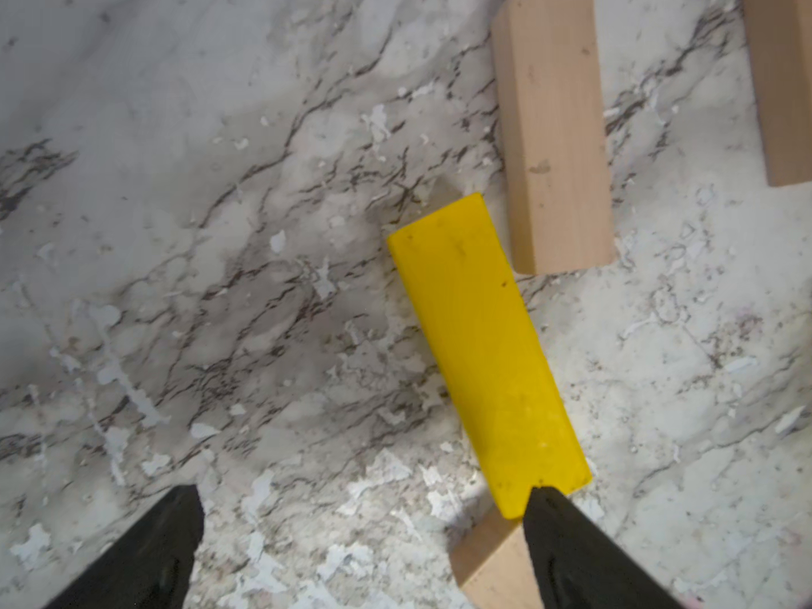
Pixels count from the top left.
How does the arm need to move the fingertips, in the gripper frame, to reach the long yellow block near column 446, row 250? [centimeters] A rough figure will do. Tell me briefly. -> Approximately 2 cm to the right, 5 cm up and 4 cm forward.
